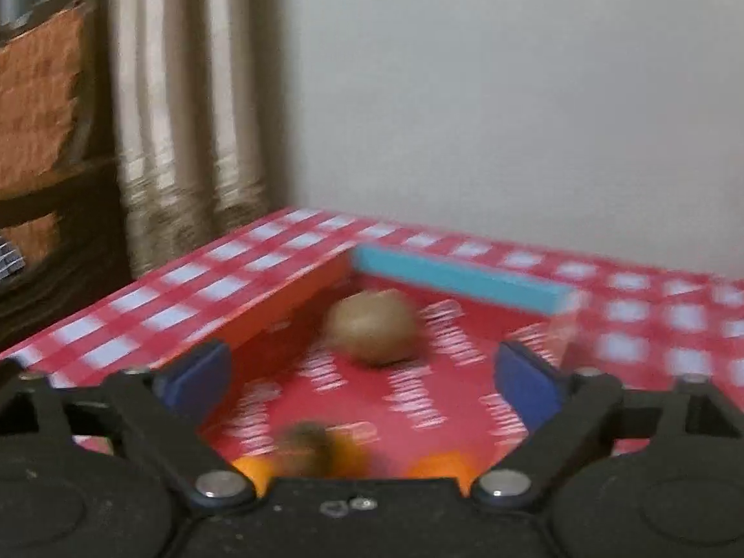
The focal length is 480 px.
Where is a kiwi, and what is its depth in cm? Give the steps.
Position in the image: (374, 327)
Edge pixels: (370, 290), (374, 368)
Size in pixels = √((374 − 370)² + (368 − 290)²) = 78 px
Actual size ≈ 5.1 cm
Distance from the camera = focal length × actual size ÷ size in pixels = 480 × 5.1 ÷ 78 = 31.4 cm
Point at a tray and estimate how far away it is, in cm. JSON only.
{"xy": [462, 279], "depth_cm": 33.0}
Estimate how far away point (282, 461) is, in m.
0.187
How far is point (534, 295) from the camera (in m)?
0.301
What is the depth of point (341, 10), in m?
0.571
